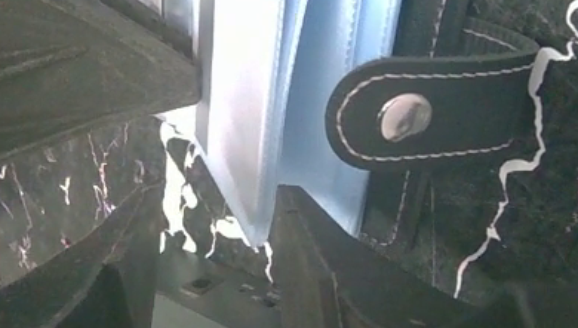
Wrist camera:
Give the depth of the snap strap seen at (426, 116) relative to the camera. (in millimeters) Depth: 116 mm.
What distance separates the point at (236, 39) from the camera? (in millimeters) 149 mm from the camera.
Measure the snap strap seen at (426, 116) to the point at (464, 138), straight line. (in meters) About 0.012 m apart.
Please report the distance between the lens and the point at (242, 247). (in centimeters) The depth is 21.0 cm.
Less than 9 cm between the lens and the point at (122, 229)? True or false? False.
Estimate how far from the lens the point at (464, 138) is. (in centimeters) 12.4 cm or so.
